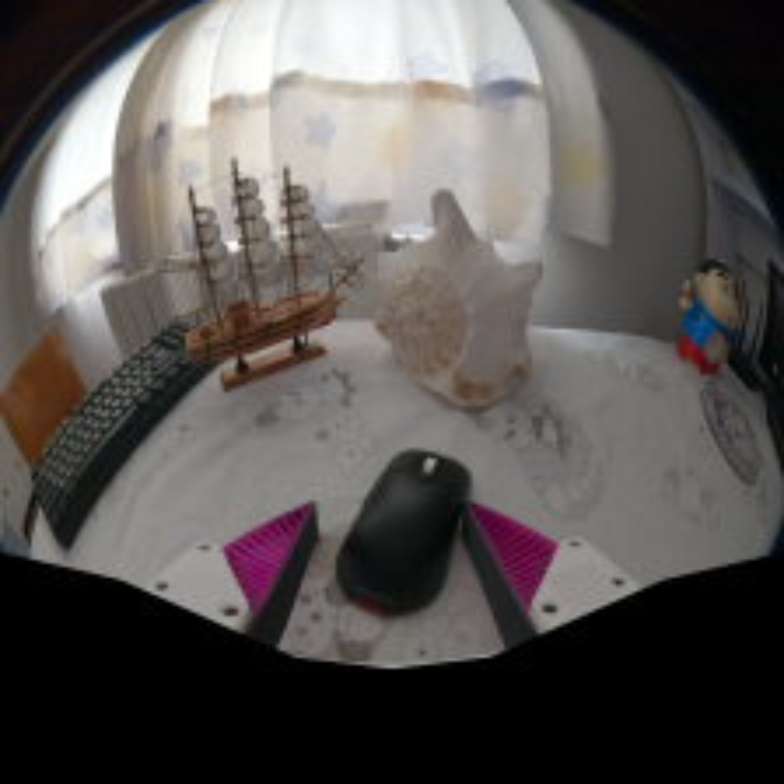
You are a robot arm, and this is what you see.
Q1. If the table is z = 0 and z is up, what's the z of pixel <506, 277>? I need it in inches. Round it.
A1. It's 5in up.

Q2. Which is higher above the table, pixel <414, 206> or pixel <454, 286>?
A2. It's pixel <414, 206>.

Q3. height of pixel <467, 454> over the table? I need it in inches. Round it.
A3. It's 0in up.

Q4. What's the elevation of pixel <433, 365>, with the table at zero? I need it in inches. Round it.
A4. It's 1in up.

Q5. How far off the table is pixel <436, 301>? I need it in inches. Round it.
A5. Its height is 3in.

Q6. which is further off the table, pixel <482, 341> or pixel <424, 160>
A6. Pixel <424, 160> is higher.

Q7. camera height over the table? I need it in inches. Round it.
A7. The camera is at 8in.

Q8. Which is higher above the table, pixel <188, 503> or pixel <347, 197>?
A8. Pixel <347, 197> is higher.

